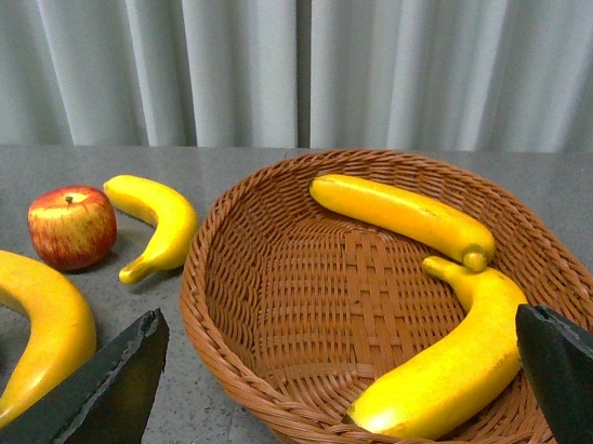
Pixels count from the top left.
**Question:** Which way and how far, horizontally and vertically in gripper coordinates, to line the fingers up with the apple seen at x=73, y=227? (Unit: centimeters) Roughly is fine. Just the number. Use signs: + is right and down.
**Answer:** [-19, 11]

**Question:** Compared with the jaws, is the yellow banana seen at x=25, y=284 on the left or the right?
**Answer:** left

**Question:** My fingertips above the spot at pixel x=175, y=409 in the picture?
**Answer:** yes

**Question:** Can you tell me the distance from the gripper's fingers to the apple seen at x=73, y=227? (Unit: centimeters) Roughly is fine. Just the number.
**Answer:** 32

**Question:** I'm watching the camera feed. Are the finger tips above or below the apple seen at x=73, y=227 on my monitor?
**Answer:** below

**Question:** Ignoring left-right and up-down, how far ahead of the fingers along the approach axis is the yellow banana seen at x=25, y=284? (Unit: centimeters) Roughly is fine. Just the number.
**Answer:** 17

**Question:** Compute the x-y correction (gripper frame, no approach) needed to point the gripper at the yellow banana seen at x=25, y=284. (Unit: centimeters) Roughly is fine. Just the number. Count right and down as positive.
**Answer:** [-20, 12]

